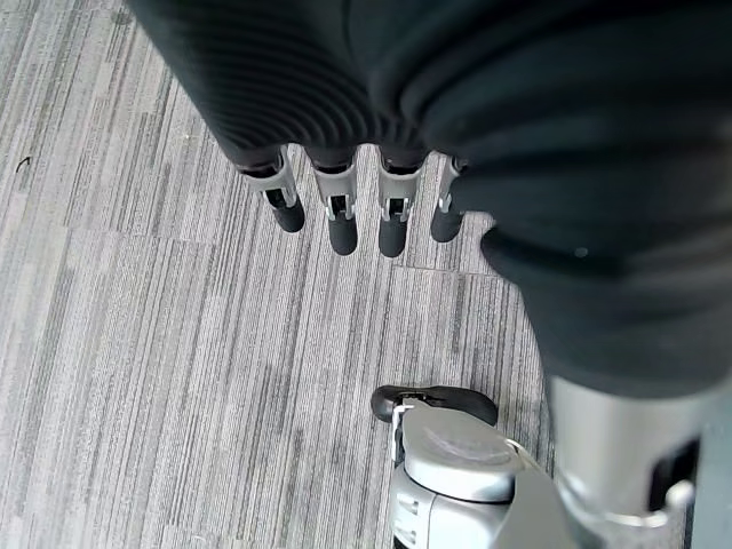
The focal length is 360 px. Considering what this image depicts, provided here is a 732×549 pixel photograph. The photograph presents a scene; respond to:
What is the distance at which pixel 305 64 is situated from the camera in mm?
68

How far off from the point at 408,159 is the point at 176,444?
61.9cm

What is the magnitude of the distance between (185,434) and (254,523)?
174 millimetres

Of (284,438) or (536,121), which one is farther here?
(284,438)

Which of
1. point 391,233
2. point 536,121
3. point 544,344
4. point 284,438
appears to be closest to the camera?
point 536,121

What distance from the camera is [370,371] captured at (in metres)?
0.56

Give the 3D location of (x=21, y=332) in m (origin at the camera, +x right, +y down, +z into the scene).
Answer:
(-0.599, 0.063, 0.607)

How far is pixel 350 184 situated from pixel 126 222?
2.022 ft

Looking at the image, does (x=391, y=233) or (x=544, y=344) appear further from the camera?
(x=391, y=233)

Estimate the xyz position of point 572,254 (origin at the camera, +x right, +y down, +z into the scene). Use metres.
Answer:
(0.035, -0.007, 0.063)

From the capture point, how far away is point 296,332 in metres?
0.57

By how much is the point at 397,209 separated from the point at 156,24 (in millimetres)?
115

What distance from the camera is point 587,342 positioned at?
72 millimetres

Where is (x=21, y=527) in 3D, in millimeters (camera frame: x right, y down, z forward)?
(-587, 387, 584)

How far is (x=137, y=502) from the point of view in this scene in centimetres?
56.4

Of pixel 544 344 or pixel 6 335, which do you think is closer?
pixel 544 344

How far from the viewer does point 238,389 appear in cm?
56.6

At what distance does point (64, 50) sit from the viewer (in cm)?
65.6

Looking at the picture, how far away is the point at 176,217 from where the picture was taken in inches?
23.77

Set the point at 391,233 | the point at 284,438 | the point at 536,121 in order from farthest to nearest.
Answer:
the point at 284,438
the point at 391,233
the point at 536,121

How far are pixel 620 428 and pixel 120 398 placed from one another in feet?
2.28

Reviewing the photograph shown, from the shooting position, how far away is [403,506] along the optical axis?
0.802 ft

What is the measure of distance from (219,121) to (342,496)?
0.58m
